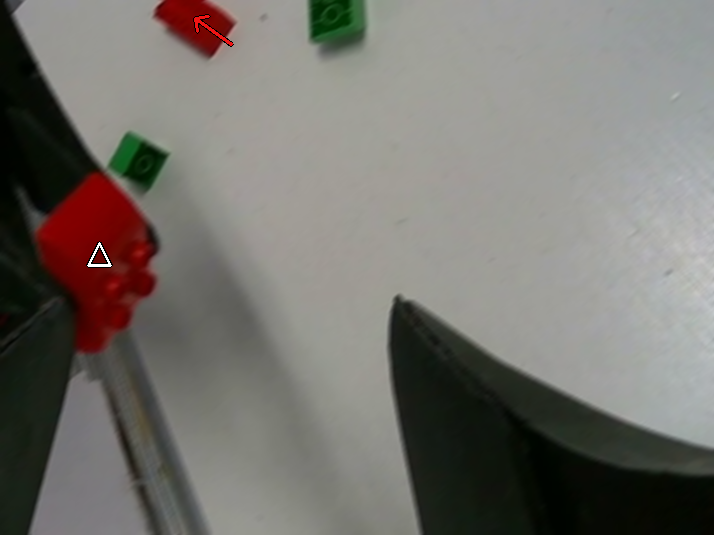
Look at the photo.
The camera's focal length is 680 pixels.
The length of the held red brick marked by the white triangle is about 4.9cm.
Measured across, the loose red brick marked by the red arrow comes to 3.4cm.
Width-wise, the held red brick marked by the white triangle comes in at 3.3cm.
